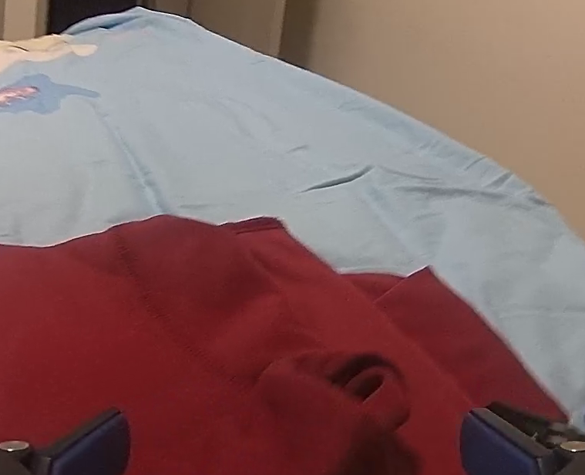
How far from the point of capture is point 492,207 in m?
0.557

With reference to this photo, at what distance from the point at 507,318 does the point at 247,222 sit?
19.3 centimetres

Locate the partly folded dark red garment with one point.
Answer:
[166,332]

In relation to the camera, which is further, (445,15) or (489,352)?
(445,15)

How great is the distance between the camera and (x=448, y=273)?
43.6cm

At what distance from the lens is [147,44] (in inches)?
47.30

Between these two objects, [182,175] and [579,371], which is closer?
[579,371]

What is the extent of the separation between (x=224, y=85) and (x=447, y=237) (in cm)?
52.0

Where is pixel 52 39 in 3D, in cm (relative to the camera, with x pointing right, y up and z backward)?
(-63.8, 53.6, -139.4)

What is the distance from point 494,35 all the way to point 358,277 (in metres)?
1.608

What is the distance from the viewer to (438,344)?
0.332 meters

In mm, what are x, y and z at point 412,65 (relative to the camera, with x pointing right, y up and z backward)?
(454, 657, -2112)

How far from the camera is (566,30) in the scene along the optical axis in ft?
4.800

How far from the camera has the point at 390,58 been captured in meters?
2.217

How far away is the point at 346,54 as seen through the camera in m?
2.483

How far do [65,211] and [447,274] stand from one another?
30.5 centimetres

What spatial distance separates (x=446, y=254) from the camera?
45.9cm

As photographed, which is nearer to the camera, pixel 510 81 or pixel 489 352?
pixel 489 352
